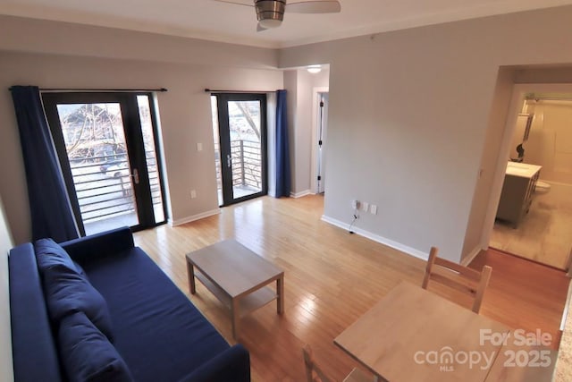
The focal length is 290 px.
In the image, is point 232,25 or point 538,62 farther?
point 232,25

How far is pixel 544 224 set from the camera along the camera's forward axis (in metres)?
4.71

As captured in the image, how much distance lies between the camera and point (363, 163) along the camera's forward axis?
4000mm

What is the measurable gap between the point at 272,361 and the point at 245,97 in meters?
4.18

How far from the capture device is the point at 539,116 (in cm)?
652

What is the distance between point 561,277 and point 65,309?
4.65 m

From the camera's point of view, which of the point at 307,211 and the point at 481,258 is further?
the point at 307,211

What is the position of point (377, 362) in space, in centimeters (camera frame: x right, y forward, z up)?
(43, 138, -81)

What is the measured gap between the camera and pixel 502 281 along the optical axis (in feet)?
10.6

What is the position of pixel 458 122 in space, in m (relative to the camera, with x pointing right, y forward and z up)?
(1.80, 3.06, 0.72)

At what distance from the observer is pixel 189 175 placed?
4.62m

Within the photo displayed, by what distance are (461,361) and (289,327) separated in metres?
1.50

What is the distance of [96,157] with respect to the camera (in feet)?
12.3

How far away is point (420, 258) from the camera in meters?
3.67

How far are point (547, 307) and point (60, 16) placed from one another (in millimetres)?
5518

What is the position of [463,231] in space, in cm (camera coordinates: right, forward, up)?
(197, 326, -45)

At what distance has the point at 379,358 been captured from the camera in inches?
55.4

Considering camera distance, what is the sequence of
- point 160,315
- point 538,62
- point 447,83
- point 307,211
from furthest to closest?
1. point 307,211
2. point 447,83
3. point 538,62
4. point 160,315

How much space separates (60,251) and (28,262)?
0.91ft

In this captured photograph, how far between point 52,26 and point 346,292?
12.9ft

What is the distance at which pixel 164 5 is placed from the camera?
268 centimetres

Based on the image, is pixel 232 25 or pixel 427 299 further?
pixel 232 25

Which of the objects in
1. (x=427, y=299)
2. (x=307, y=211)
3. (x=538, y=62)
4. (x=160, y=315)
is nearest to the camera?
(x=427, y=299)
